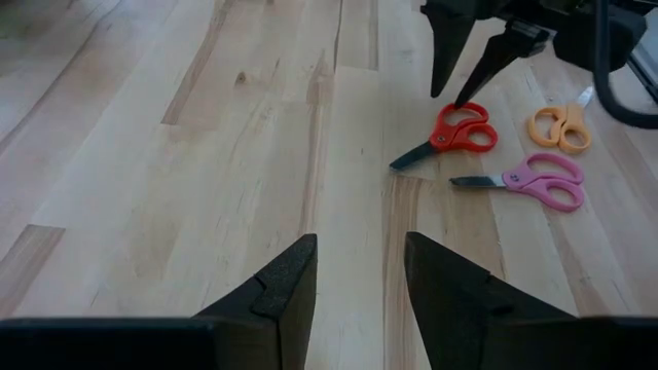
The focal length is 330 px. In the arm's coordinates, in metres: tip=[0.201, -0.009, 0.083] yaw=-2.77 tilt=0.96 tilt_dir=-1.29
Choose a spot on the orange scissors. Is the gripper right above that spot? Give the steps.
Orange scissors: at (568, 114)
Going straight down, the gripper lands at: (327, 318)
Gap right in the image ≈ 0.233 m
Gap up in the image ≈ 0.195 m
Image right, in the arm's axes = (cos(yaw), sin(yaw)) = (cos(-2.77), sin(-2.77)) = (-0.932, -0.363)
Image up, in the arm's axes = (-sin(yaw), cos(yaw)) = (0.363, -0.932)
Move = gap right · image right + gap up · image up = 0.233 · (-0.932, -0.363) + 0.195 · (0.363, -0.932) = (-0.146, -0.266) m
Goal = tip + move = (0.201, -0.009) + (-0.146, -0.266) = (0.055, -0.275) m
Distance to move = √((-0.146)² + (-0.266)²) = 0.303 m
Lined up (within 0.02 m)? 0.303 ≥ 0.02, so no
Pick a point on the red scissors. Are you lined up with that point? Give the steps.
Red scissors: at (448, 138)
Going straight down, the gripper lands at: (327, 318)
Gap right in the image ≈ 0.100 m
Gap up in the image ≈ 0.146 m
Image right, in the arm's axes = (cos(yaw), sin(yaw)) = (cos(-2.77), sin(-2.77)) = (-0.932, -0.363)
Image up, in the arm's axes = (-sin(yaw), cos(yaw)) = (0.363, -0.932)
Move = gap right · image right + gap up · image up = 0.100 · (-0.932, -0.363) + 0.146 · (0.363, -0.932) = (-0.040, -0.172) m
Goal = tip + move = (0.201, -0.009) + (-0.040, -0.172) = (0.161, -0.181) m
Distance to move = √((-0.040)² + (-0.172)²) = 0.177 m
Lined up (within 0.02 m)? 0.177 ≥ 0.02, so no
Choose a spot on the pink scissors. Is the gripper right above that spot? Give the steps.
Pink scissors: at (521, 180)
Going straight down, the gripper lands at: (327, 318)
Gap right in the image ≈ 0.154 m
Gap up in the image ≈ 0.109 m
Image right, in the arm's axes = (cos(yaw), sin(yaw)) = (cos(-2.77), sin(-2.77)) = (-0.932, -0.363)
Image up, in the arm's axes = (-sin(yaw), cos(yaw)) = (0.363, -0.932)
Move = gap right · image right + gap up · image up = 0.154 · (-0.932, -0.363) + 0.109 · (0.363, -0.932) = (-0.104, -0.157) m
Goal = tip + move = (0.201, -0.009) + (-0.104, -0.157) = (0.097, -0.166) m
Distance to move = √((-0.104)² + (-0.157)²) = 0.188 m
Lined up (within 0.02 m)? 0.188 ≥ 0.02, so no
